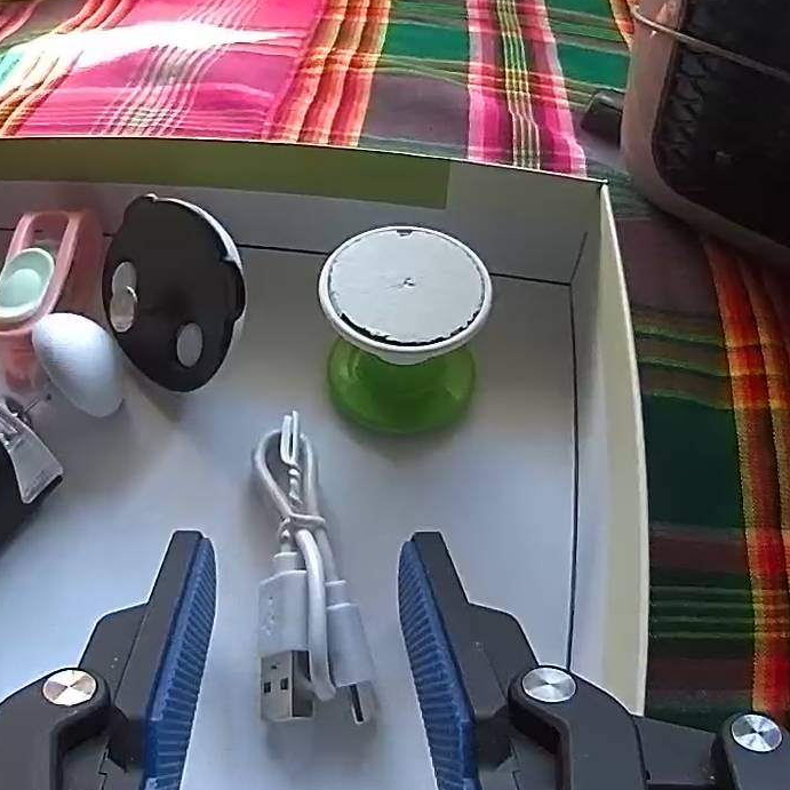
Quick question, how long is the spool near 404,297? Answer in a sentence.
The estimated length of the spool near 404,297 is 43 mm.
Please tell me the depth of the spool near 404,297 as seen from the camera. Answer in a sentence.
Along the camera's viewing axis, the spool near 404,297 is 133 mm out.
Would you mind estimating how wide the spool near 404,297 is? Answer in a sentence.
The true width of the spool near 404,297 is 27 mm.
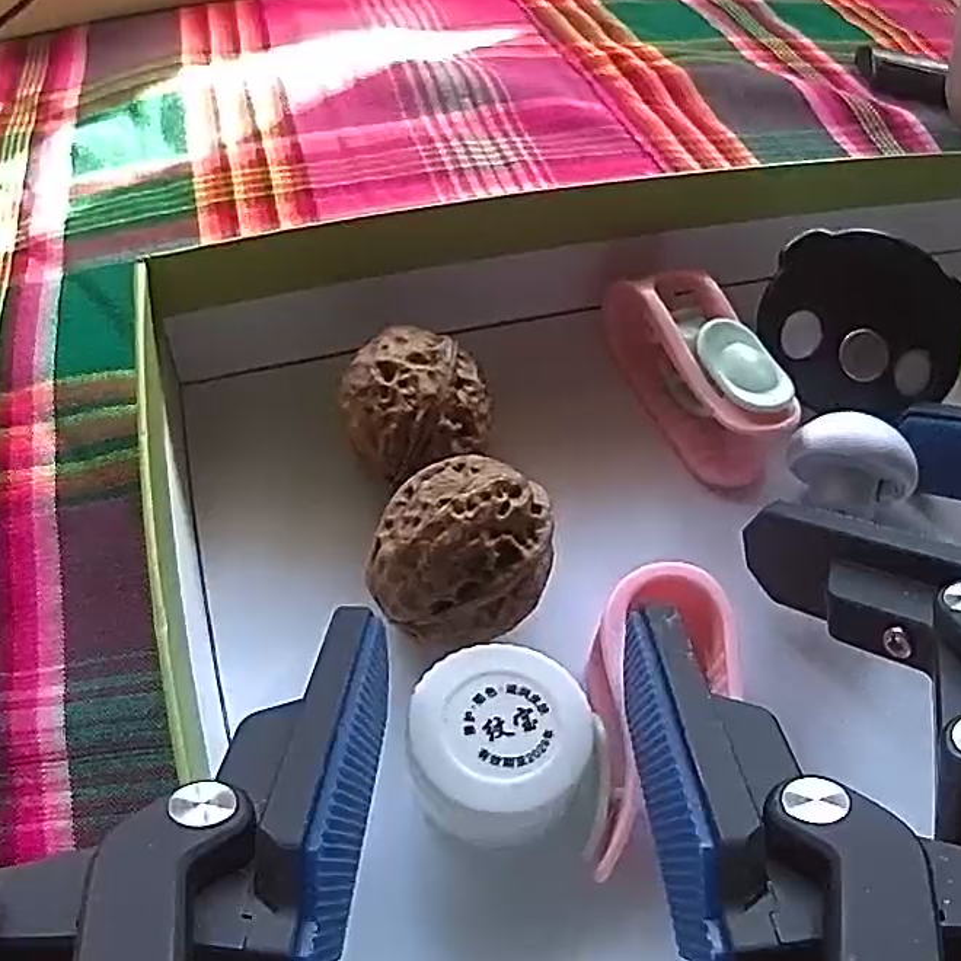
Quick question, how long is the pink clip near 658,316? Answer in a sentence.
The estimated length of the pink clip near 658,316 is 45 mm.
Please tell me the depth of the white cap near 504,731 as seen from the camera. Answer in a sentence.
Along the camera's viewing axis, the white cap near 504,731 is 118 mm out.
